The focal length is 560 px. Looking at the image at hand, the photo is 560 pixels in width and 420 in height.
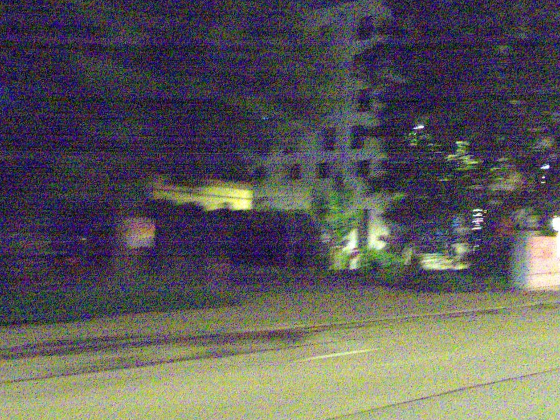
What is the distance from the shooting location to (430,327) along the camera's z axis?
30.0 feet

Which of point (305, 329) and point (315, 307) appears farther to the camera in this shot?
point (315, 307)

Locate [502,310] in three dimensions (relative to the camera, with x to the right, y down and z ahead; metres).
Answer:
(4.49, 1.97, 11.46)

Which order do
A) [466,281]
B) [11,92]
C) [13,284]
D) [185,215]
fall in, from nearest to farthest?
[13,284] < [11,92] < [466,281] < [185,215]

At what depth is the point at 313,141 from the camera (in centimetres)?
4881

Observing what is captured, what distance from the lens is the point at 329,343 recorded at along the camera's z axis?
7.60m

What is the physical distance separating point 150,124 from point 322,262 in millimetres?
14320

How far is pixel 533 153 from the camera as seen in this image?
20.2 meters

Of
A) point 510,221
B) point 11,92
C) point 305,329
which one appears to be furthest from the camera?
point 510,221

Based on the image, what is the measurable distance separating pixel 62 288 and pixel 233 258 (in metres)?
15.7

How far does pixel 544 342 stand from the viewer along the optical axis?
26.3ft

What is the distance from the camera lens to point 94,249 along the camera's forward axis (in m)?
19.6

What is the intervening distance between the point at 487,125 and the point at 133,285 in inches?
467

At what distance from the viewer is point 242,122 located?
38.4 feet

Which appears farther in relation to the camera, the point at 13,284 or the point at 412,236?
the point at 412,236

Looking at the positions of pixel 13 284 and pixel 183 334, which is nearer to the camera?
pixel 183 334

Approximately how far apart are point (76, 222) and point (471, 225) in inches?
509

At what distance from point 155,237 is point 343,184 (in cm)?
2349

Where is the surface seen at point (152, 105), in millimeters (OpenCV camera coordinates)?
(-2394, -1883, 10572)

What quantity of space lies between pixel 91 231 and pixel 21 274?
1030 cm

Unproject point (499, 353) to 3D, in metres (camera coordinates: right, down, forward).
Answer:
(2.84, 1.78, 7.30)

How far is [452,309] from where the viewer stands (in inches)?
457

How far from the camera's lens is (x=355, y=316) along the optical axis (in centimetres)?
1023
